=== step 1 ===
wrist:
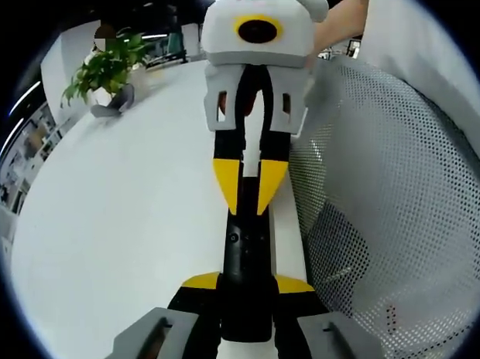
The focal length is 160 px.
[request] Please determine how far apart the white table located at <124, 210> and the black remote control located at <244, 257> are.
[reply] 15.9 cm.
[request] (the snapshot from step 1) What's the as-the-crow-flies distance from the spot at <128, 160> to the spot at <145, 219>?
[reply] 13.5 cm.
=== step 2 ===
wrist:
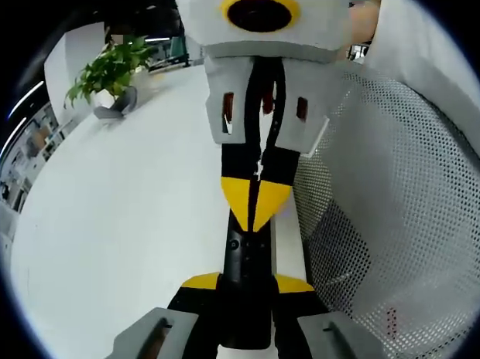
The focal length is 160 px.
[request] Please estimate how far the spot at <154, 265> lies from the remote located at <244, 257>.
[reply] 8.8 cm.
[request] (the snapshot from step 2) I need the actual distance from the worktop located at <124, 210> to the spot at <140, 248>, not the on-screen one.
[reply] 6.3 cm.
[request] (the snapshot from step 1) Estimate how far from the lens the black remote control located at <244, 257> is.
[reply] 11.0 cm.
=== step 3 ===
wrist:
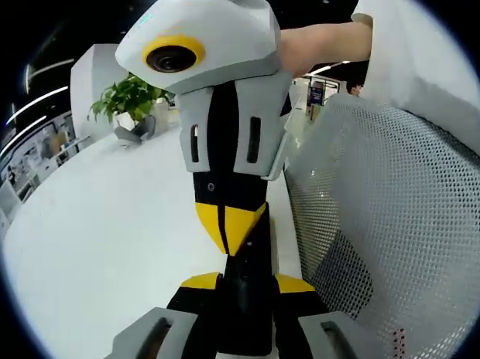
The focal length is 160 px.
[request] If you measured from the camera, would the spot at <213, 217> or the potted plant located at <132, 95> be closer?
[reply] The spot at <213, 217>.
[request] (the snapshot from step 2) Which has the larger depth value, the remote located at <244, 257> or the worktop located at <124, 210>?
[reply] The worktop.
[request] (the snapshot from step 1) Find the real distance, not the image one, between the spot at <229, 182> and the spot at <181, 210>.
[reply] 7.1 cm.
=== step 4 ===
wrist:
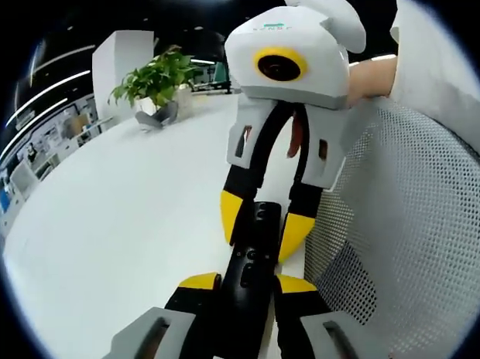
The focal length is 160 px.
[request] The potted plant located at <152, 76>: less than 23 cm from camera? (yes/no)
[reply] No.
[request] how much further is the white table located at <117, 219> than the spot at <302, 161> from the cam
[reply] 6.2 cm.
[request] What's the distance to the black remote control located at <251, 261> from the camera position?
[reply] 11.5 cm.
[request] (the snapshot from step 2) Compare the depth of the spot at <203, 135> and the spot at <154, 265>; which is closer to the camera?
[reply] The spot at <154, 265>.
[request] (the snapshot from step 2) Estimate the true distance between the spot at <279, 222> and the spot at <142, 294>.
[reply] 15.1 cm.
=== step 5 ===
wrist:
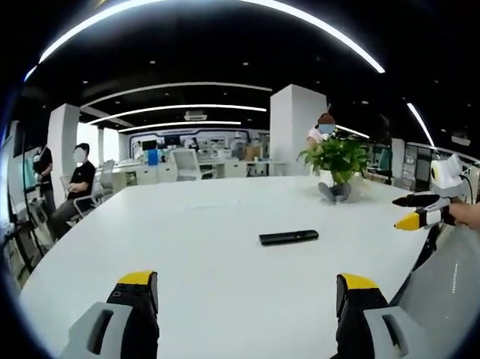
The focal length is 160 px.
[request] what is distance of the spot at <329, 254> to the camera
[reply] 29.2 cm.
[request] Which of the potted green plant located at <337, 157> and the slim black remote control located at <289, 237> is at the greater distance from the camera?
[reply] The potted green plant.
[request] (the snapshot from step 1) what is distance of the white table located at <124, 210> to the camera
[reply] 16.6 cm.
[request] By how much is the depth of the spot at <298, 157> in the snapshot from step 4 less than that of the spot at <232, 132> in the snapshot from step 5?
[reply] 470.0 cm.
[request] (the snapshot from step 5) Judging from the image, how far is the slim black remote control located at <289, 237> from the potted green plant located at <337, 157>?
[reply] 51.7 cm.
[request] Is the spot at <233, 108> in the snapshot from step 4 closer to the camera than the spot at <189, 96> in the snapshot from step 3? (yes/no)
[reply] No.
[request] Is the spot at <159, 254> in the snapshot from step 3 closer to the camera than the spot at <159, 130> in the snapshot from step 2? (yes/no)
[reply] Yes.
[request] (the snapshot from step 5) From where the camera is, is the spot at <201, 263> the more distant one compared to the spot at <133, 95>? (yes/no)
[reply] No.
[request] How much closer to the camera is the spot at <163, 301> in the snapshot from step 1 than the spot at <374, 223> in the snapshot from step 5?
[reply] 29.8 cm.
